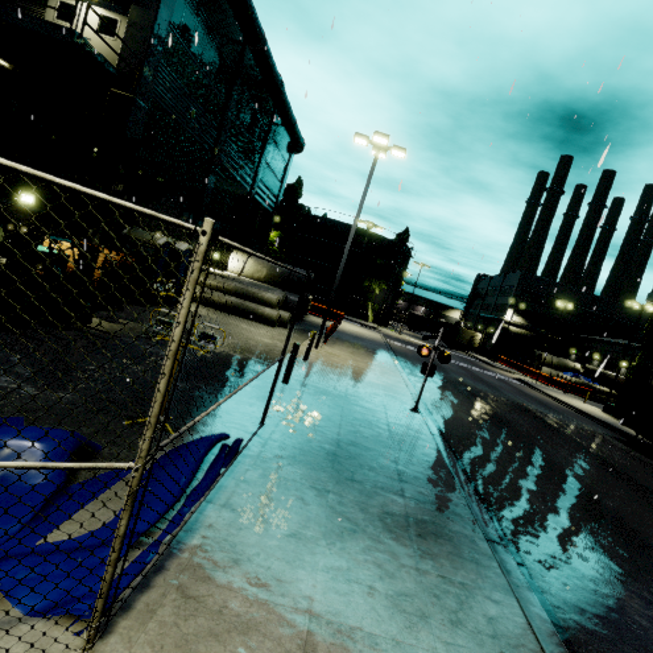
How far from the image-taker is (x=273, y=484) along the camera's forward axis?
6.08m

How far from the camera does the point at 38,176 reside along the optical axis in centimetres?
227

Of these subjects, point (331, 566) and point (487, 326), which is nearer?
point (331, 566)

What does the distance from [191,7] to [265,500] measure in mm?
20894

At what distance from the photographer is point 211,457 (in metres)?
6.39

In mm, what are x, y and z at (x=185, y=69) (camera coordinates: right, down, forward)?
(-6058, -11159, 19305)

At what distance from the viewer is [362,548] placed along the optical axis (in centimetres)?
512

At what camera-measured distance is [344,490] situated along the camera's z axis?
21.4 feet

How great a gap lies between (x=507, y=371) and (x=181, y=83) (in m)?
47.4

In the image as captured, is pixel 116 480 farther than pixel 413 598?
Yes

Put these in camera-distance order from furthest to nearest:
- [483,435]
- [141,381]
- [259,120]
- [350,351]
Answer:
[259,120] > [350,351] > [483,435] > [141,381]

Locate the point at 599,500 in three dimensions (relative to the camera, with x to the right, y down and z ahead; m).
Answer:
(7.38, 4.72, 10.69)

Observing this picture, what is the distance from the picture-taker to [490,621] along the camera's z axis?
173 inches

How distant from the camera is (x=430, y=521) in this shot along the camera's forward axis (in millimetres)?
6293

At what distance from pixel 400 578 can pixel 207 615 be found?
2236mm

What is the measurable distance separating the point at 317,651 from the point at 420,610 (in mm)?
1363

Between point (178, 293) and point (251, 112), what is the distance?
1463 centimetres

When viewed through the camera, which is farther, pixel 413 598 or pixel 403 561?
pixel 403 561

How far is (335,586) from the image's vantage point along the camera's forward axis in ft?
14.2

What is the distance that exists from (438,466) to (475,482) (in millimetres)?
1236

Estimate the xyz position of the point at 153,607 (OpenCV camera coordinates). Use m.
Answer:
(-1.40, 2.31, 3.52)

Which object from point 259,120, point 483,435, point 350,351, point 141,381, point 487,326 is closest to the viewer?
point 141,381

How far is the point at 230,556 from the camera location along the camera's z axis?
172 inches
